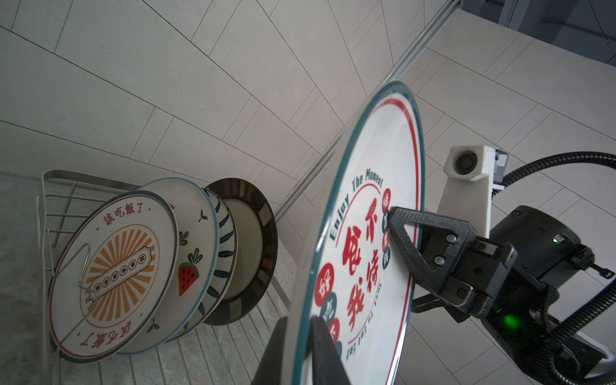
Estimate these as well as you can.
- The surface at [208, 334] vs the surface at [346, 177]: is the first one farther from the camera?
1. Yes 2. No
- 1
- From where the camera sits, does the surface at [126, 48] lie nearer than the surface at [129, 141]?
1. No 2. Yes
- 2
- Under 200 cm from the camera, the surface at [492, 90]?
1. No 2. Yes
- 2
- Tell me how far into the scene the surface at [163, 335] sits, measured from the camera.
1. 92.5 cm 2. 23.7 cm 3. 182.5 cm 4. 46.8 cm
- 2
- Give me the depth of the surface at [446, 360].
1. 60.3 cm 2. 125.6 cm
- 1
